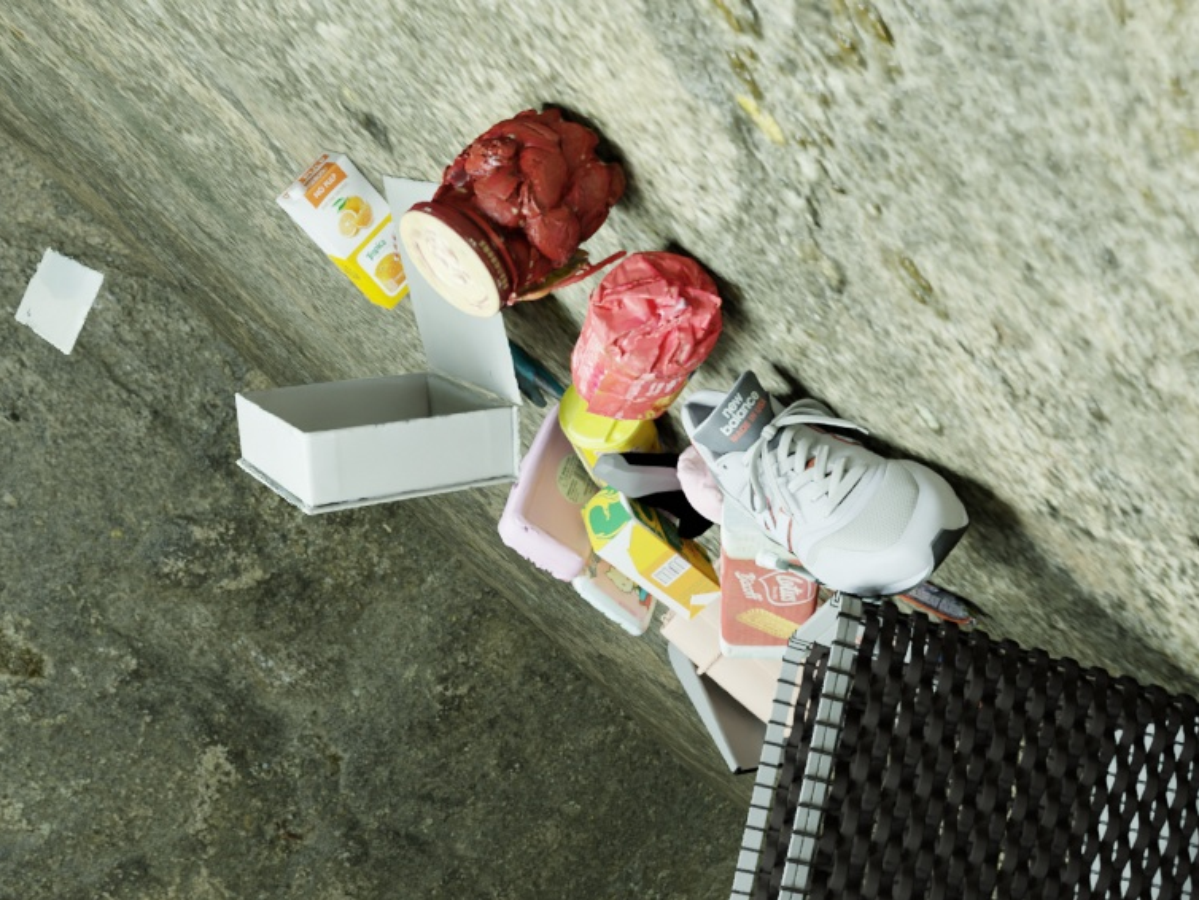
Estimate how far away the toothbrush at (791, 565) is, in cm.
101.5
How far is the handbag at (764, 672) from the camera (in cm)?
125.6
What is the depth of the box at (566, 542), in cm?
122.3
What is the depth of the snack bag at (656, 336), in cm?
89.8
